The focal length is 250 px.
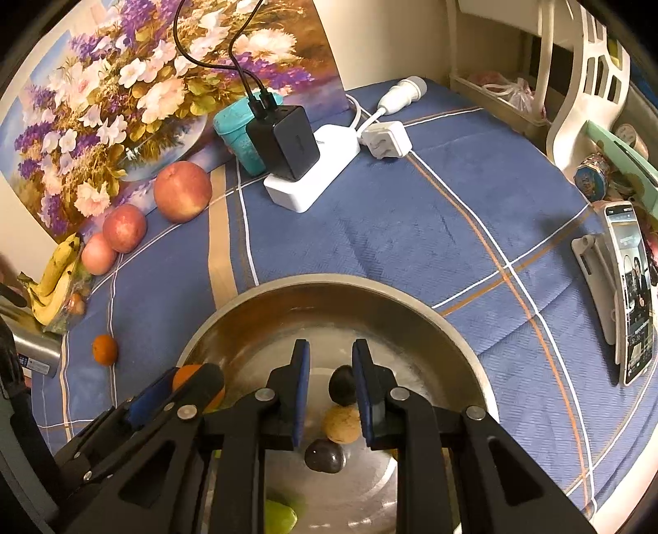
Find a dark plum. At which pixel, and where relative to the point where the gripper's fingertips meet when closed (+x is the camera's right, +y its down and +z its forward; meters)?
(342,384), offset (0.008, 0.027, 0.017)

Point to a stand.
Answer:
(625,288)

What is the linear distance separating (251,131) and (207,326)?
6.41 inches

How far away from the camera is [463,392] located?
0.126m

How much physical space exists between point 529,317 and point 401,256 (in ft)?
0.386

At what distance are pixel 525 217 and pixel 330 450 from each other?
0.257 m

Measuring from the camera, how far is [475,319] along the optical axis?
6.29 inches

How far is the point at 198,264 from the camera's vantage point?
0.238m

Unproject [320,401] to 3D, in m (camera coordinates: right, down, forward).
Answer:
(-0.005, 0.084, 0.163)

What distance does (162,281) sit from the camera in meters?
0.246

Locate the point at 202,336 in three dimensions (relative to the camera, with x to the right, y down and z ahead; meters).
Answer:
(-0.095, 0.041, 0.170)

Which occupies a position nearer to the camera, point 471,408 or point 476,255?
point 471,408

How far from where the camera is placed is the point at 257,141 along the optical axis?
18.6 cm

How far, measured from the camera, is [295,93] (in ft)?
0.904

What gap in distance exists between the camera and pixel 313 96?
0.938ft

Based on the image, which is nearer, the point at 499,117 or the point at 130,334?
the point at 130,334

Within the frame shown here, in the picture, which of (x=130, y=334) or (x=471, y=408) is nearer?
(x=471, y=408)

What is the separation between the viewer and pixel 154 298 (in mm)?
238

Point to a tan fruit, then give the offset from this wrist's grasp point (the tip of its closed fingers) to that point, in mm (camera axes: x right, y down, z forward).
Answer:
[341,423], offset (7, 48, 4)

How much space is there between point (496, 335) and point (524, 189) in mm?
170

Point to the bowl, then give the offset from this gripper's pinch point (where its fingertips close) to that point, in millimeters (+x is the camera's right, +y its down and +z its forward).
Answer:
(329, 288), offset (0, -33, 39)
